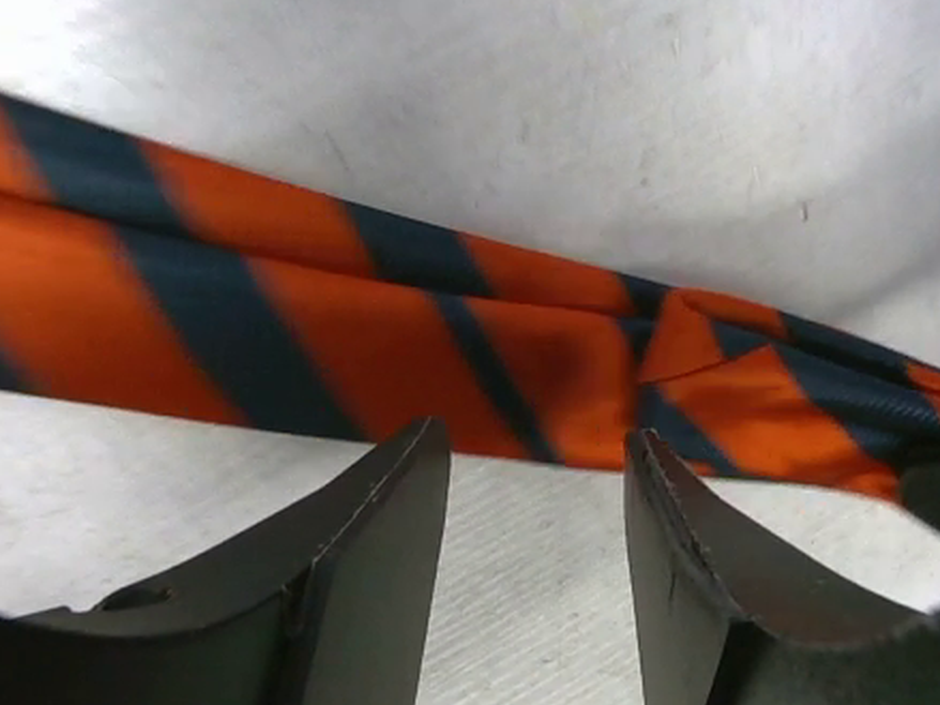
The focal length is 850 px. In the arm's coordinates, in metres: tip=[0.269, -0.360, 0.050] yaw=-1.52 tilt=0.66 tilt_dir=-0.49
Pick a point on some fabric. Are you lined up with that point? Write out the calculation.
Fabric: pixel (67, 258)
Spot straight below the gripper: (487, 387)
Error right in the picture ≈ -0.072 m
Error up in the picture ≈ 0.033 m
Picture right, in the arm's axes = (cos(yaw), sin(yaw)) = (cos(-1.52), sin(-1.52)) = (0.051, -0.999)
Picture up, in the arm's axes = (-sin(yaw), cos(yaw)) = (0.999, 0.051)
Move = error right × picture right + error up × picture up = -0.072 × (0.051, -0.999) + 0.033 × (0.999, 0.051) = (0.029, 0.074) m
Target = tip + move = (0.269, -0.360) + (0.029, 0.074) = (0.298, -0.286) m
Length of the move = √(0.029² + 0.074²) = 0.079 m
Lined up (within 0.02 m)? 0.079 ≥ 0.02, so no
